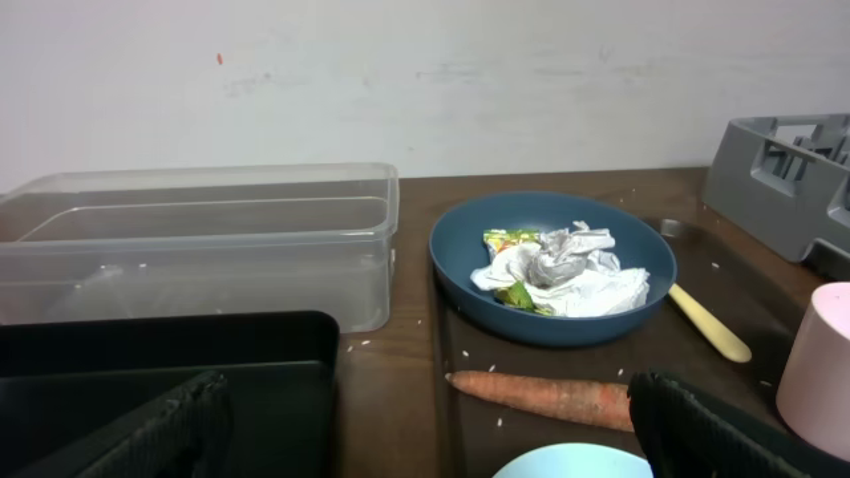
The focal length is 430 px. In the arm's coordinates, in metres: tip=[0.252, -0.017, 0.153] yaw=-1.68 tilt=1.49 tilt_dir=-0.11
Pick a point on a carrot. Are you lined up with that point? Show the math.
Carrot: pixel (589, 402)
Spot straight below the gripper: below the image
Offset right in the image ≈ 0.099 m
Offset up in the image ≈ 0.108 m
Image right, in the arm's axes = (cos(yaw), sin(yaw)) = (cos(-1.68), sin(-1.68)) = (-0.109, -0.994)
Image up, in the arm's axes = (-sin(yaw), cos(yaw)) = (0.994, -0.109)
Move = offset right * image right + offset up * image up = 0.099 * (-0.109, -0.994) + 0.108 * (0.994, -0.109) = (0.097, -0.110) m
Goal = tip + move = (0.252, -0.017) + (0.097, -0.110) = (0.349, -0.127) m
Length of the move = sqrt(0.097^2 + (-0.110)^2) = 0.147 m
Lined up (within 0.02 m)? 0.147 >= 0.02, so no
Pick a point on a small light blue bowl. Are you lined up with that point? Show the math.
Small light blue bowl: pixel (567, 460)
Spot straight below the gripper: below the image
Offset right in the image ≈ 0.068 m
Offset up in the image ≈ 0.058 m
Image right, in the arm's axes = (cos(yaw), sin(yaw)) = (cos(-1.68), sin(-1.68)) = (-0.109, -0.994)
Image up, in the arm's axes = (-sin(yaw), cos(yaw)) = (0.994, -0.109)
Move = offset right * image right + offset up * image up = 0.068 * (-0.109, -0.994) + 0.058 * (0.994, -0.109) = (0.050, -0.074) m
Goal = tip + move = (0.252, -0.017) + (0.050, -0.074) = (0.302, -0.091) m
Length of the move = sqrt(0.050^2 + (-0.074)^2) = 0.089 m
Lined up (within 0.02 m)? 0.089 >= 0.02, so no
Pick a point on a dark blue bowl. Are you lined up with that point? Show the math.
Dark blue bowl: pixel (545, 211)
Spot straight below the gripper: below the image
Offset right in the image ≈ 0.121 m
Offset up in the image ≈ 0.334 m
Image right, in the arm's axes = (cos(yaw), sin(yaw)) = (cos(-1.68), sin(-1.68)) = (-0.109, -0.994)
Image up, in the arm's axes = (-sin(yaw), cos(yaw)) = (0.994, -0.109)
Move = offset right * image right + offset up * image up = 0.121 * (-0.109, -0.994) + 0.334 * (0.994, -0.109) = (0.319, -0.157) m
Goal = tip + move = (0.252, -0.017) + (0.319, -0.157) = (0.571, -0.174) m
Length of the move = sqrt(0.319^2 + (-0.157)^2) = 0.356 m
Lined up (within 0.02 m)? 0.356 >= 0.02, so no
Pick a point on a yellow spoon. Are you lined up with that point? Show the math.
Yellow spoon: pixel (733, 349)
Spot straight below the gripper: below the image
Offset right in the image ≈ 0.227 m
Offset up in the image ≈ 0.167 m
Image right, in the arm's axes = (cos(yaw), sin(yaw)) = (cos(-1.68), sin(-1.68)) = (-0.109, -0.994)
Image up, in the arm's axes = (-sin(yaw), cos(yaw)) = (0.994, -0.109)
Move = offset right * image right + offset up * image up = 0.227 * (-0.109, -0.994) + 0.167 * (0.994, -0.109) = (0.141, -0.244) m
Goal = tip + move = (0.252, -0.017) + (0.141, -0.244) = (0.393, -0.261) m
Length of the move = sqrt(0.141^2 + (-0.244)^2) = 0.282 m
Lined up (within 0.02 m)? 0.282 >= 0.02, so no
